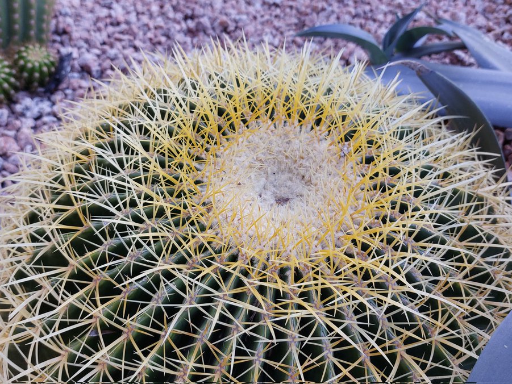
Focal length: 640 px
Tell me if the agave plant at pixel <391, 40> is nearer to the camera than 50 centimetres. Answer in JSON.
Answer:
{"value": false}
